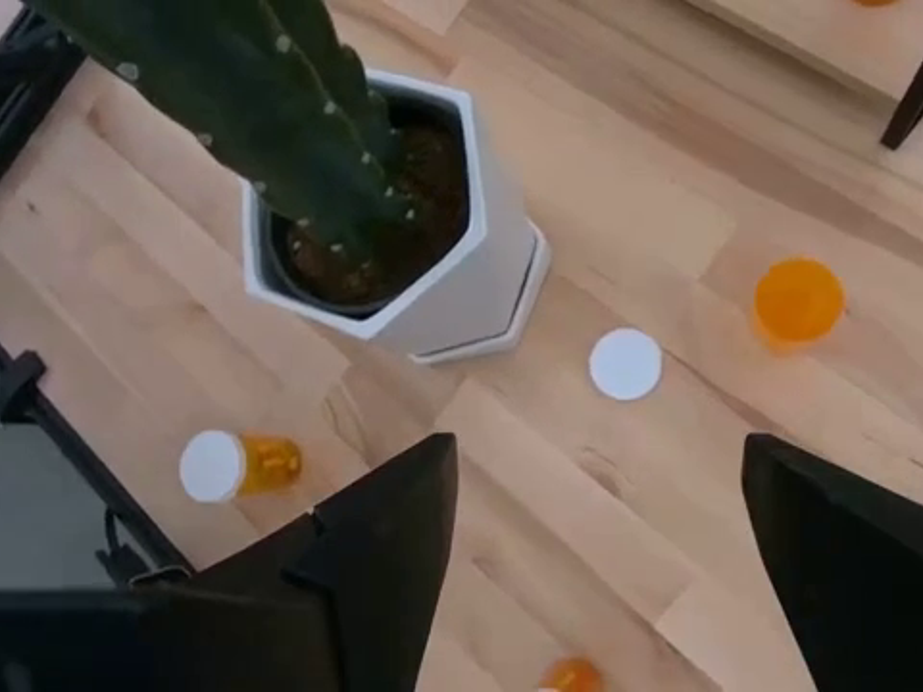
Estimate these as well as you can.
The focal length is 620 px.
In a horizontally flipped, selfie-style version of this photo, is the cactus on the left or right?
right
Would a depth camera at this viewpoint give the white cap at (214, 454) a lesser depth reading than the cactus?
no
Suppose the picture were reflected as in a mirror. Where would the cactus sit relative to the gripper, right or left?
right
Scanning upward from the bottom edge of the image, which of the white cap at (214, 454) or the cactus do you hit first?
the white cap
